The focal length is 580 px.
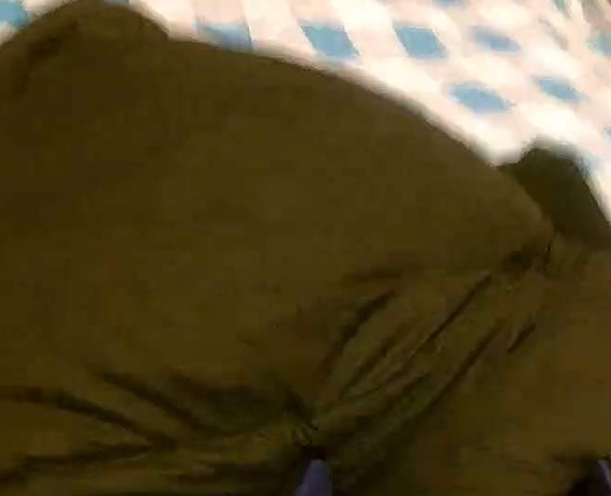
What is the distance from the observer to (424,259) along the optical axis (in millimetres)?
148

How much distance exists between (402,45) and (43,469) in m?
0.578

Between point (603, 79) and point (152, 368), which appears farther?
point (603, 79)

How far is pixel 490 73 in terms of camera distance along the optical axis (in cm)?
60.3

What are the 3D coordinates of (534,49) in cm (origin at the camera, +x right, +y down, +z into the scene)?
(27.0, -25.6, 65.6)

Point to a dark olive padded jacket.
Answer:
[200,293]

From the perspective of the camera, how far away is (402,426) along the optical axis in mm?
128

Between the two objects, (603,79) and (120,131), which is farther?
(603,79)

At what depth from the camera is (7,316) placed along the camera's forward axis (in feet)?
0.488

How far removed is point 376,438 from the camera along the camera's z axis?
12.9 centimetres

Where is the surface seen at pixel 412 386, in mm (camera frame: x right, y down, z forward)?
(24, 32, 130)

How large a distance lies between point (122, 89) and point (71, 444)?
0.114 m

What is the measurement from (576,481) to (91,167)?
0.163 meters

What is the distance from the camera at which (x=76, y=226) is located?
167mm

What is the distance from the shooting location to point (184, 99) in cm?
17.9

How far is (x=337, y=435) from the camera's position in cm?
13.1

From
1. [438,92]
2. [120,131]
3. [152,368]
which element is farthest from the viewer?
[438,92]

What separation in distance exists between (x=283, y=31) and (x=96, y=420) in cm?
50.0
